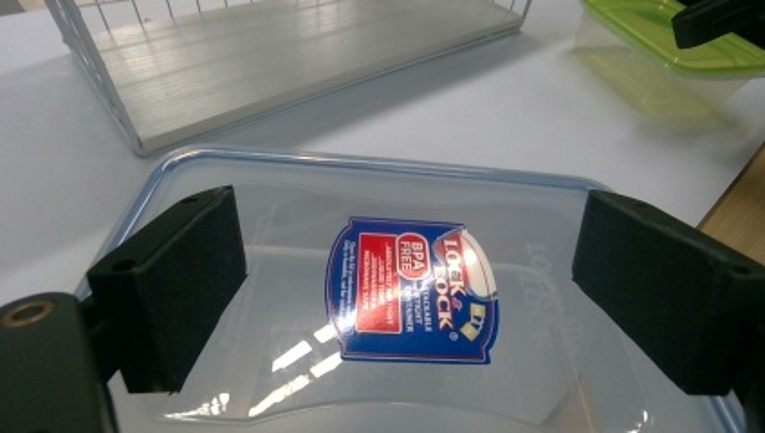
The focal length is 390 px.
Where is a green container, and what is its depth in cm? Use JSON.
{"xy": [663, 42], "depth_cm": 31.2}
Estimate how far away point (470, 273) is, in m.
0.126
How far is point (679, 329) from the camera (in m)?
0.074
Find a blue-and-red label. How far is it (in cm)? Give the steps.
Location: (410, 289)
Edge pixels: (325, 287), (496, 293)
Apparent span = √((496 - 325)² + (293 - 287)²) = 171 px
Real span ≈ 5.3 cm
Depth = focal length × real span / apparent span = 390 × 5.3 / 171 = 12.1 cm
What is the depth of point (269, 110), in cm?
28.2
